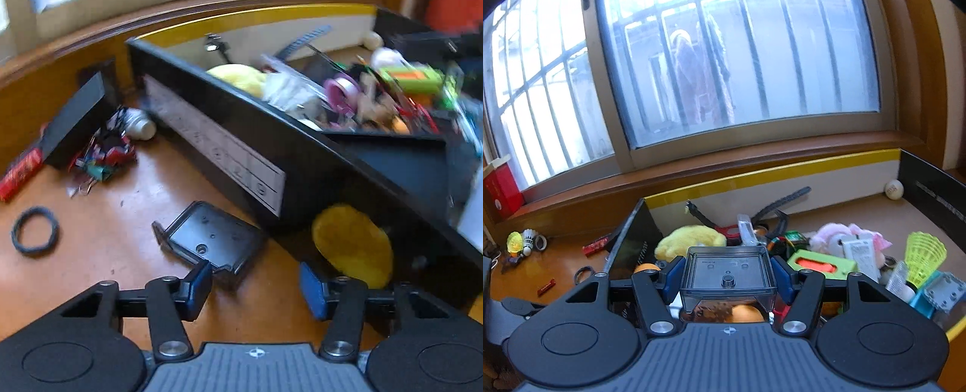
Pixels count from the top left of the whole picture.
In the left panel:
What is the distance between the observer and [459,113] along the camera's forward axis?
22.6cm

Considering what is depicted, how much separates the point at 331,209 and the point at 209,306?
0.291ft

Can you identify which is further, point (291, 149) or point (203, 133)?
point (203, 133)

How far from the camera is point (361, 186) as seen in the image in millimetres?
103

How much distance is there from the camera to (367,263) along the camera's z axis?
121 millimetres

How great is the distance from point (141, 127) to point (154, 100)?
0.033 m

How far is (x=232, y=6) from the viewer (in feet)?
1.120

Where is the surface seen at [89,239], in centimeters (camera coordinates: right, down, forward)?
(-11.1, 3.1, 18.4)

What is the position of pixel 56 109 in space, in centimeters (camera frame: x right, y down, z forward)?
(-22.8, -10.6, 28.1)

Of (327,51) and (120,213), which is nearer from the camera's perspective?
(120,213)

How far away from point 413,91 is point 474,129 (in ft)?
0.461

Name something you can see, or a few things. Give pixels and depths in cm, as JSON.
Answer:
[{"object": "flat black plastic tray", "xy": [213, 236], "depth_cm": 18.4}]

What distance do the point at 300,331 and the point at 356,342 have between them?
91mm

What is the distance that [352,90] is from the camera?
0.231m

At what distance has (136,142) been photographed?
0.837 ft

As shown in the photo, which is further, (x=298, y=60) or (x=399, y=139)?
(x=298, y=60)

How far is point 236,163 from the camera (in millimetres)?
166

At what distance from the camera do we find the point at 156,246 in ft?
0.595
